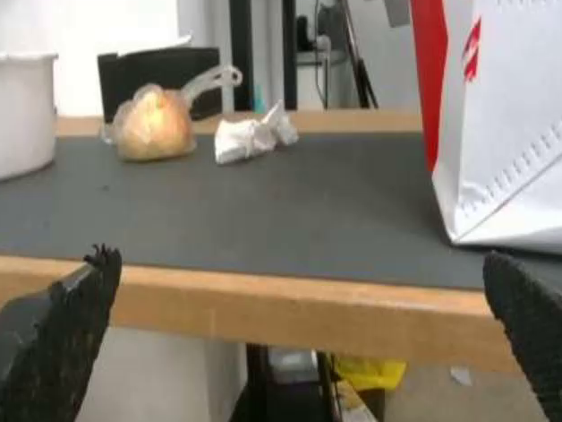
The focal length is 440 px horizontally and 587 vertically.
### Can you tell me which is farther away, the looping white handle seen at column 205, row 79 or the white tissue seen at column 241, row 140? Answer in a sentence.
The looping white handle is further.

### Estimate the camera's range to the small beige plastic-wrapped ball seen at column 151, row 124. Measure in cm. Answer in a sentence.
The depth is 47.7 centimetres.

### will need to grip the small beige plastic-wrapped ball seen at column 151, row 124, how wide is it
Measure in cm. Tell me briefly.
Roughly 8.5 centimetres.

